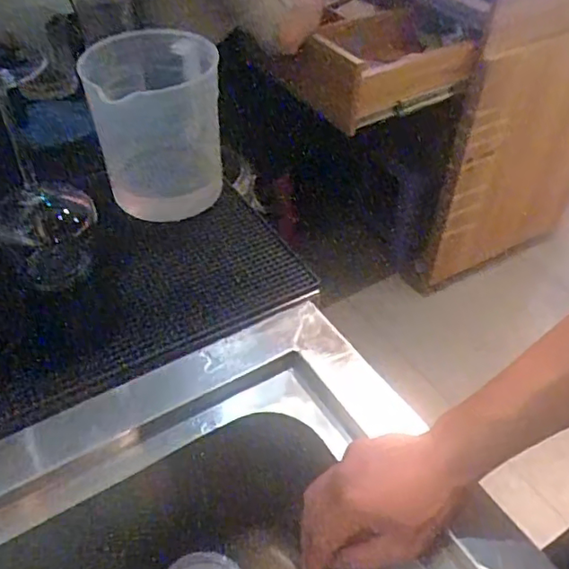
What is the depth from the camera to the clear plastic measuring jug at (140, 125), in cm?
69.2
